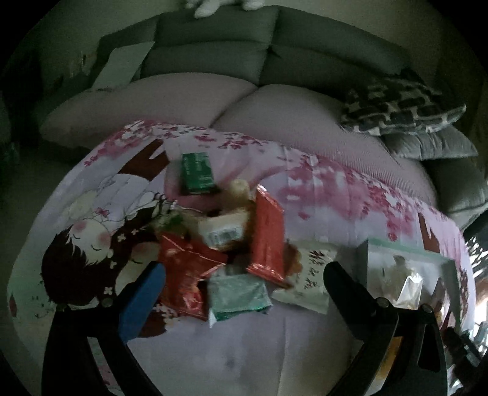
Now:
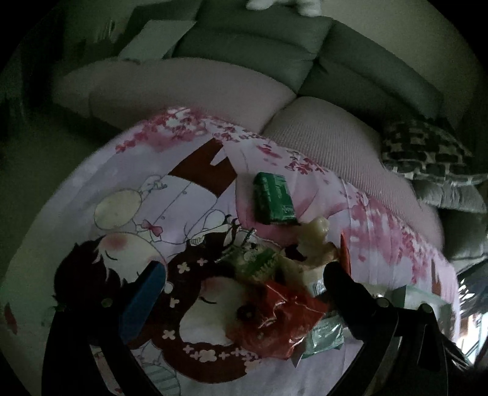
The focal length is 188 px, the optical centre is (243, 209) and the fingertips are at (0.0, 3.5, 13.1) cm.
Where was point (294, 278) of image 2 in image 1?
[193, 231]
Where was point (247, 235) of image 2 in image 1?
[170, 205]
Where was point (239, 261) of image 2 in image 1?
[156, 225]
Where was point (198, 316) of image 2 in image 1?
[128, 273]
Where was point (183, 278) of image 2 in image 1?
[121, 245]
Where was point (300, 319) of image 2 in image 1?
[189, 265]
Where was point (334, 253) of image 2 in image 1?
[247, 208]
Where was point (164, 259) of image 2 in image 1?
[109, 233]
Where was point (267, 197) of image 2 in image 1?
[186, 171]
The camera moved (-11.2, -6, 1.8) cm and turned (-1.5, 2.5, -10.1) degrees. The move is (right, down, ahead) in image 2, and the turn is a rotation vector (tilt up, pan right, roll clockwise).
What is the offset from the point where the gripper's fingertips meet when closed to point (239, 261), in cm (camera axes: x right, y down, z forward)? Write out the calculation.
Match in image 1: (156, 225)
Lens distortion: too large to triangulate
Estimated depth: about 18.8 cm
Right of the camera: about -0.4 cm
Down from the camera: about 5.4 cm
Offset = (right, down, depth) - fingertips = (-0.4, 5.4, 18.8) - (0.0, 3.5, 13.1) = (-0.4, 1.9, 5.7) cm
Would the fingertips close on that exact spot? no
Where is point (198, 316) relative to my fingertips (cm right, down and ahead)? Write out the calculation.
Match in image 1: (128, 273)
Lens distortion: too large to triangulate
Estimated depth: about 16.3 cm
Right of the camera: about -4.5 cm
Down from the camera: about 10.7 cm
Offset = (right, down, depth) - fingertips = (-4.5, 10.7, 16.3) - (0.0, 3.5, 13.1) = (-4.5, 7.2, 3.2) cm
Would the fingertips close on that exact spot? no
